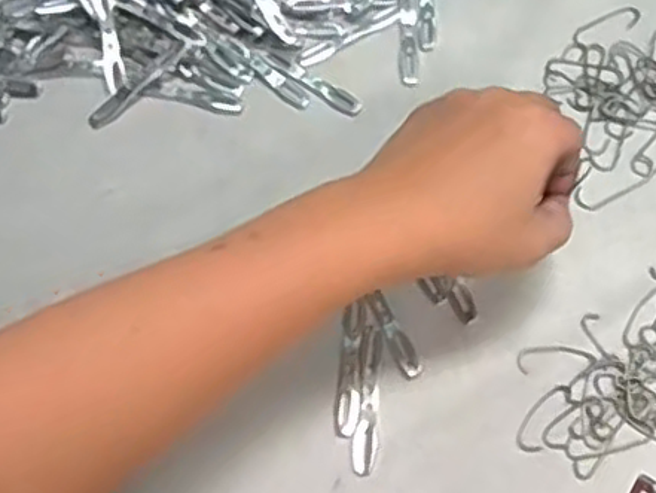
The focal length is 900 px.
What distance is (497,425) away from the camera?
420 mm

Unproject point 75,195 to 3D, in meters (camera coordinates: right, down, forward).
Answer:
(-0.134, -0.027, 0.500)

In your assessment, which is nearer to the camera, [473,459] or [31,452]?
[31,452]

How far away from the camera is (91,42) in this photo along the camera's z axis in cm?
53.6

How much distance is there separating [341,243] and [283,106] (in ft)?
0.58

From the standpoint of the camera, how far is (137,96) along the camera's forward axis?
51.8 cm

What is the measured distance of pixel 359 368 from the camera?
43.8 cm

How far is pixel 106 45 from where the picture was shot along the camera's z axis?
525mm

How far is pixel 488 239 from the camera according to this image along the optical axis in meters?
0.36

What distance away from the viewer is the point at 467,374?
16.97 inches

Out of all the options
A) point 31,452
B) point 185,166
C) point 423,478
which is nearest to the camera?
point 31,452

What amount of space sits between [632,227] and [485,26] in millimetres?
149

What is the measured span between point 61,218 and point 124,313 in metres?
0.19

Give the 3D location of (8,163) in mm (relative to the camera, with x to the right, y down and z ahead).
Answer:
(-174, -46, 516)

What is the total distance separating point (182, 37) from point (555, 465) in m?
0.31

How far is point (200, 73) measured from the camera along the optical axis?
519 mm

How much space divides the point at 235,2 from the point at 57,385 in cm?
27.8

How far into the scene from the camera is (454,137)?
357mm

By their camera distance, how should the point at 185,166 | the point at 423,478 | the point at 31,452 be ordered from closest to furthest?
the point at 31,452
the point at 423,478
the point at 185,166

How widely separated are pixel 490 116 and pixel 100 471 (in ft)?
0.65

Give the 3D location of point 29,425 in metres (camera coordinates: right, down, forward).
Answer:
(-0.099, 0.060, 0.318)

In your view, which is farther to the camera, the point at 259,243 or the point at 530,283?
the point at 530,283
